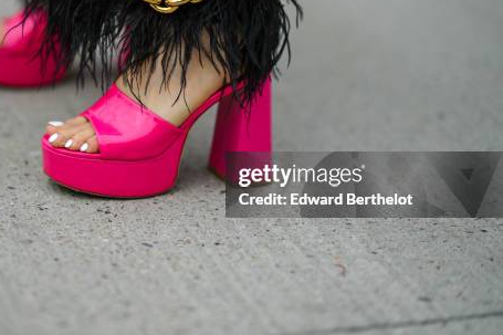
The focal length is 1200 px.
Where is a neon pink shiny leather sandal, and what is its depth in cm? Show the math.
Pixel: (152, 144)
Edge pixels: (43, 168), (269, 119)
Apparent span = √((269 − 43)² + (168 − 119)²) = 231 px
True span ≈ 21.5 cm
Depth = focal length × true span / apparent span = 1200 × 21.5 / 231 = 111.7 cm
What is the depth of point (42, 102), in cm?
136.4
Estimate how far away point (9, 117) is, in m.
1.32
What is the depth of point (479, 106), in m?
1.37
